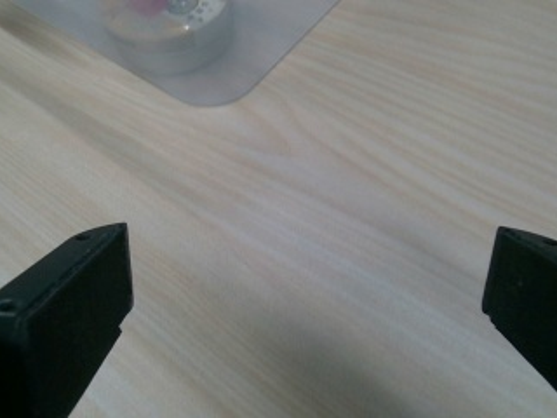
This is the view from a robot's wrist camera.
Report the depth value at the surface at column 56, row 147. Report lengths in cm. A rough figure will do. 19 centimeters
How far is the surface at column 173, row 312 from where the picture was taken in cm? A rough figure will do. 15 centimeters
Give an estimate of the distance between the surface at column 56, row 147 and the surface at column 162, row 349. Report lengths in cm. A rough figure will do. 12 centimeters
What's the camera's distance to the surface at column 145, row 96 in cm? A rough figure will do. 20 centimeters
What's the camera depth reading for the surface at column 112, row 128 in cm? A rough figure will do. 19 centimeters
What distance separates the surface at column 173, row 312 from the surface at column 112, row 128 in cm? A rough figure will do. 10 centimeters
